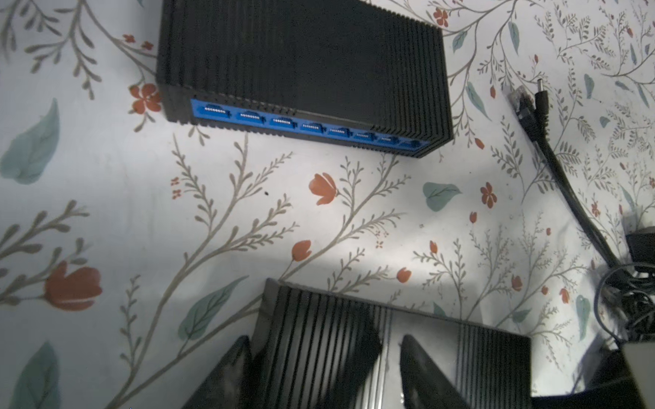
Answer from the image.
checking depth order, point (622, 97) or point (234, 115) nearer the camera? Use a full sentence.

Of point (622, 97) and point (234, 115), the one in front from the camera's view is point (234, 115).

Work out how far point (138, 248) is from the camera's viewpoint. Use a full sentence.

From the viewpoint of this photo, point (138, 248) is 99 mm away.

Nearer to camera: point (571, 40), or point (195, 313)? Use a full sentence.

When point (571, 40) and point (195, 313) are compared by distance to the camera, the closer is point (195, 313).

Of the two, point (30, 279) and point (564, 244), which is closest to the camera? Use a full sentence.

Of the two, point (30, 279) and point (564, 244), the one nearest the camera is point (30, 279).

